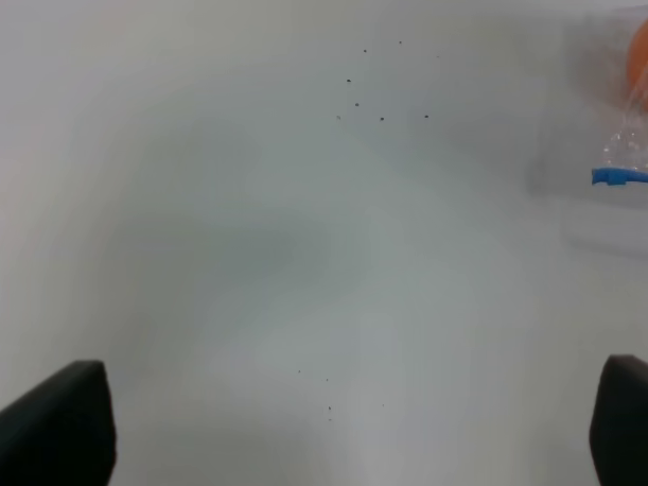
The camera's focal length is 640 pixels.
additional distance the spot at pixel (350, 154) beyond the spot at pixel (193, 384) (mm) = 78
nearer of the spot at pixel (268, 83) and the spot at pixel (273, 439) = spot at pixel (273, 439)
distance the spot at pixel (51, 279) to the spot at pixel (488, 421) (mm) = 288
